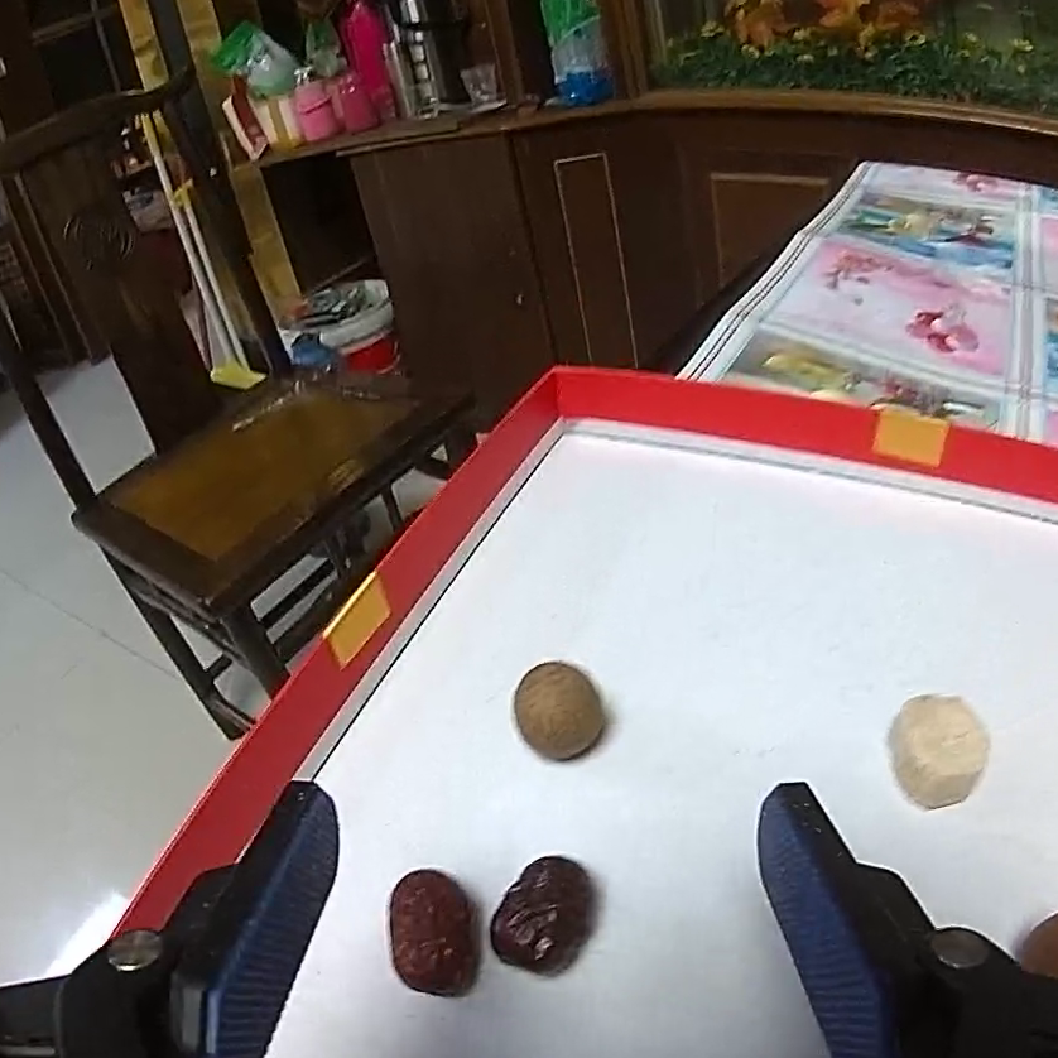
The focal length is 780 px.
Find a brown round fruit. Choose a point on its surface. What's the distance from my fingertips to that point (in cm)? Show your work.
Where the fingertips would meet: at (547, 793), depth ≈ 13.1 cm
Brown round fruit: at (558, 711), depth ≈ 18.3 cm
Ahead = object depth - fingertip depth = 18.3 - 13.1 = 5.2 cm
Right of the fingertips ≈ 0.2 cm
Down from the fingertips ≈ -0.6 cm
Distance = sqrt(ahead^2 + right^2 + down^2) = sqrt(5.2^2 + 0.2^2 + (-0.6)^2) = 5.2 cm
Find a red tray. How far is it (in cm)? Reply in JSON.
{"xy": [419, 544], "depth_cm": 23.0}
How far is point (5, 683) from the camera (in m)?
1.477
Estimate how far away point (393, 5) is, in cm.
136.5
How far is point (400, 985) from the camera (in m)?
0.155
